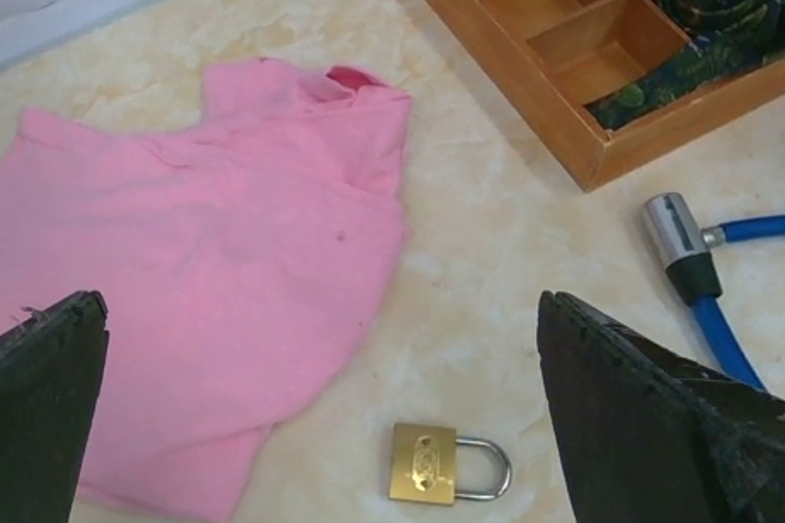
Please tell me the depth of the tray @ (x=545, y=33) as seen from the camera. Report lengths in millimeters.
445 mm

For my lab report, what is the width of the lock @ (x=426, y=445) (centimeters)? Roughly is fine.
3 cm

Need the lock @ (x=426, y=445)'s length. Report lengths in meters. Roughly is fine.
0.06 m

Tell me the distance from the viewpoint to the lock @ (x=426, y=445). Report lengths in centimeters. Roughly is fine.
36 cm

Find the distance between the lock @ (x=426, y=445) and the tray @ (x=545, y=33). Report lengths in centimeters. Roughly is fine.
25 cm

